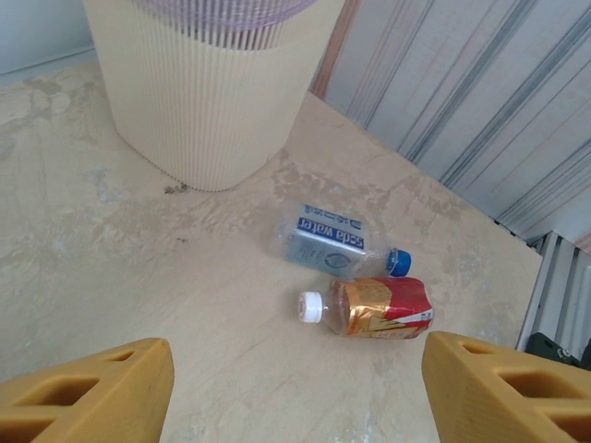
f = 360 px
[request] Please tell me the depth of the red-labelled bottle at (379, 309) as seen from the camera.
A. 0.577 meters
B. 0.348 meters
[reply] B
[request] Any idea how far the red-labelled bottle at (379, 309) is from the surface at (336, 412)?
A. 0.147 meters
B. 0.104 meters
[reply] B
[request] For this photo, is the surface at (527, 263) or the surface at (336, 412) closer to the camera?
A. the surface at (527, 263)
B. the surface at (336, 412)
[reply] B
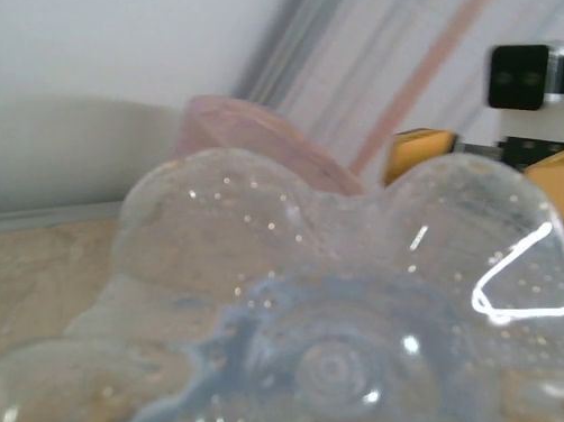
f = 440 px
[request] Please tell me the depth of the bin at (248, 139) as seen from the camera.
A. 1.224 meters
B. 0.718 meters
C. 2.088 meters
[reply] B
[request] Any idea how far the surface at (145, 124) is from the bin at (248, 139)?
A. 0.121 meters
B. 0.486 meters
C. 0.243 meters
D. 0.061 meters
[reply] C
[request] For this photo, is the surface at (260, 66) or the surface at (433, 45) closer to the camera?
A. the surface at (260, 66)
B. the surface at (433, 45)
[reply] B
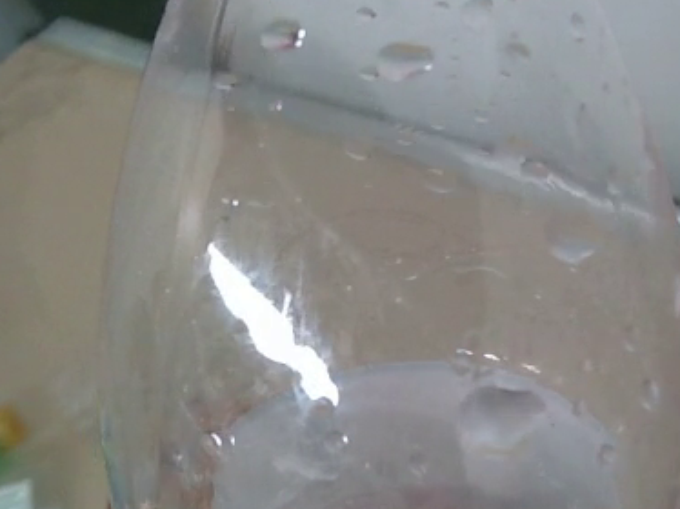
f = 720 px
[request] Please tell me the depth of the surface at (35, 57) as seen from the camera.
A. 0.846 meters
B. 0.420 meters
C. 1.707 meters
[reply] A
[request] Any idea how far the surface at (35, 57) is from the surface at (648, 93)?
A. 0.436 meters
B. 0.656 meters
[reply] B
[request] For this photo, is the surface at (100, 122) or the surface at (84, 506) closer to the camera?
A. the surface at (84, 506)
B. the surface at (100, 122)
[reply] A
